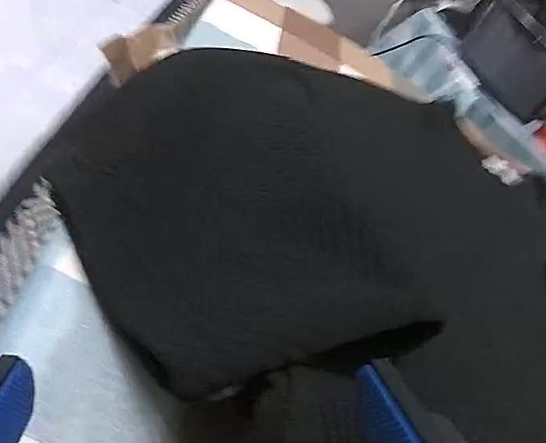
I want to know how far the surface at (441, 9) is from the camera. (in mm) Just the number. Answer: 1553
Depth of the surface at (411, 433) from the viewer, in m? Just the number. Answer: 0.09
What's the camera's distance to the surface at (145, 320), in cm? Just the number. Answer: 19
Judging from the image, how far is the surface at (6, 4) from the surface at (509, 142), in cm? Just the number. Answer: 144
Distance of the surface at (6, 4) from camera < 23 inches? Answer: no
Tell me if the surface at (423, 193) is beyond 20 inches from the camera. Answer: no
